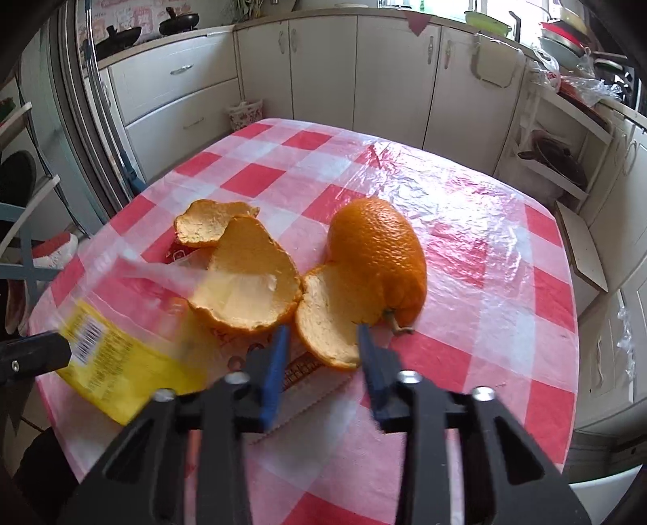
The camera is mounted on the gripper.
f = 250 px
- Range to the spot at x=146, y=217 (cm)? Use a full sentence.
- The distance between the lens and the spot at x=146, y=217 is 21.8 cm.
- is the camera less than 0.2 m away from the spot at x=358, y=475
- Yes
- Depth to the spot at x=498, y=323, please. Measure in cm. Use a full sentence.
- Seen from the camera, the spot at x=498, y=323 lies at a depth of 14.3 cm.
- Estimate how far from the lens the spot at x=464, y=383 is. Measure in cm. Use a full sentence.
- Along the camera's viewing axis, the spot at x=464, y=383 is 12.1 cm out.
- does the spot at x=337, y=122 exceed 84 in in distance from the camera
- No
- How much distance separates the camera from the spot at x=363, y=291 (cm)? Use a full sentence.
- From the lens, the spot at x=363, y=291 is about 13.9 cm away.
